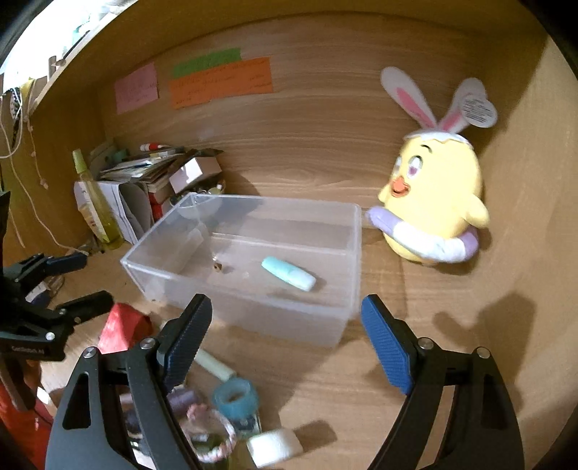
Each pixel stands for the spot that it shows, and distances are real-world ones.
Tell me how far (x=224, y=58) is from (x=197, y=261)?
34.2 cm

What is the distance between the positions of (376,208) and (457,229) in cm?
10.9

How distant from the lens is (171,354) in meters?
0.06

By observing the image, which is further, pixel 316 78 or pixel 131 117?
pixel 131 117

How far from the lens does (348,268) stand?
0.942 feet

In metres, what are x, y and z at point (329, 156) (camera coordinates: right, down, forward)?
(0.074, -0.142, 0.352)

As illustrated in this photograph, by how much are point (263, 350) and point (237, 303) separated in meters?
0.07

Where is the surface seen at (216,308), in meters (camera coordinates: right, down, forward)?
(-0.070, 0.070, 0.214)

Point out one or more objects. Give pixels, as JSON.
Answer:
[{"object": "counter", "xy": [415, 325]}]

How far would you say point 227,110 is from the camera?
0.34 m

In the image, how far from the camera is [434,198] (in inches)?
7.97

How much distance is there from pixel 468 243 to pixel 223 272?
0.32 m

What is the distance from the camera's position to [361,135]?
0.32 metres

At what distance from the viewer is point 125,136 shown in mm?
396

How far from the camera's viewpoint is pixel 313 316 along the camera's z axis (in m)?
0.17

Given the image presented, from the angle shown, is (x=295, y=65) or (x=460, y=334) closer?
(x=460, y=334)

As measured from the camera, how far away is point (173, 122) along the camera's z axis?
1.192 ft

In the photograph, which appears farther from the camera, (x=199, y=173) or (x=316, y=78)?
(x=199, y=173)
